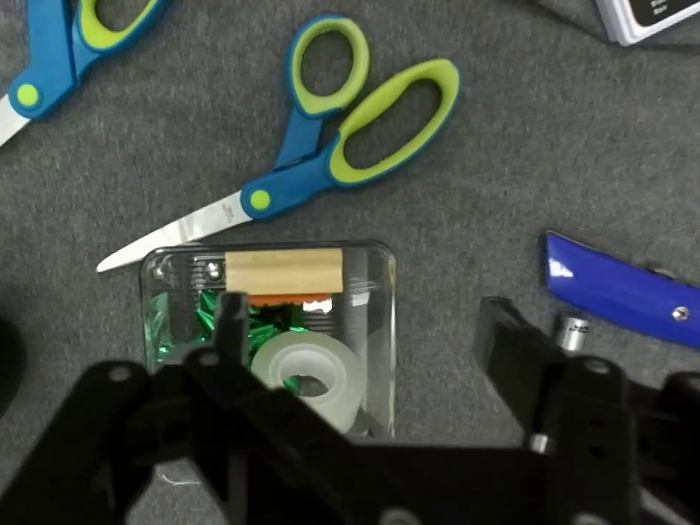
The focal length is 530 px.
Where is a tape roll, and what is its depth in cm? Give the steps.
Position in the image: (298, 352)
Opposite edges: (268, 341), (361, 400)
Size in pixels = sqrt((361 - 268)^2 + (400 - 341)^2) = 110 px
Actual size: about 5.2 cm
Depth = focal length * actual size / size in pixels = 530 * 5.2 / 110 = 25.1 cm
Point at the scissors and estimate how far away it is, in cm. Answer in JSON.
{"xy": [311, 170], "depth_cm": 26.6}
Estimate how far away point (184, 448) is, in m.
0.12
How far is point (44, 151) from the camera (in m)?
0.27
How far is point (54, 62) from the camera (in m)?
0.25
